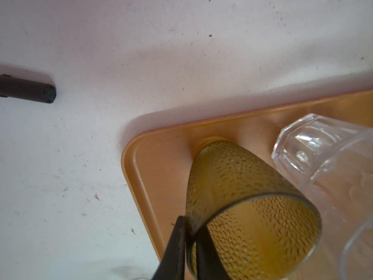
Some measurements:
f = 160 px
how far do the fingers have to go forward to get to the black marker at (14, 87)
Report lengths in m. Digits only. 0.065
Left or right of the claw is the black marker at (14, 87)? left
